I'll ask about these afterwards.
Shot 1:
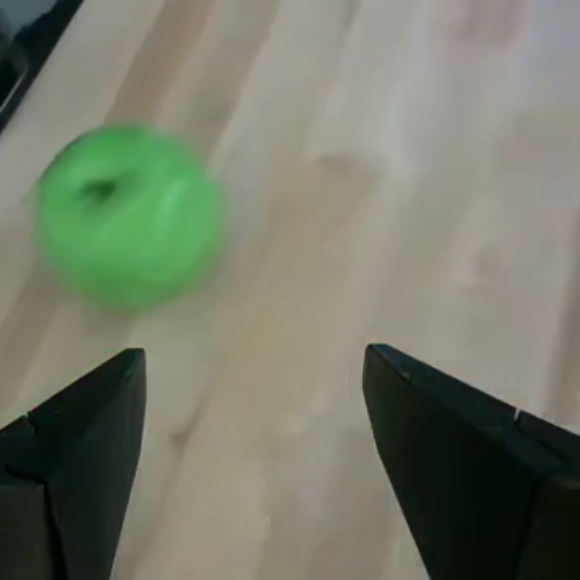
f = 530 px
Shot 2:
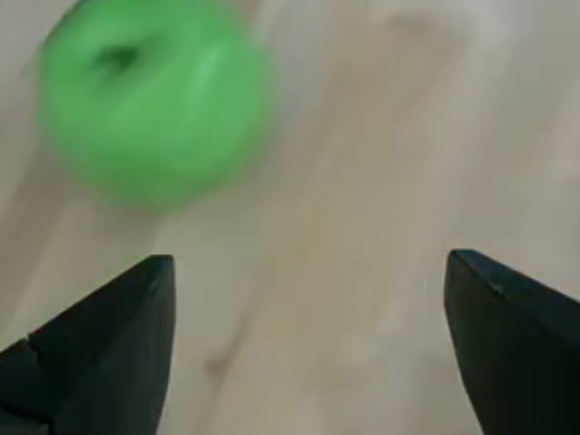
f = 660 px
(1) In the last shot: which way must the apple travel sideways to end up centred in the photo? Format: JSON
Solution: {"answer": "right"}
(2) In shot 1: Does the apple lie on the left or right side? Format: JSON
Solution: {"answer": "left"}
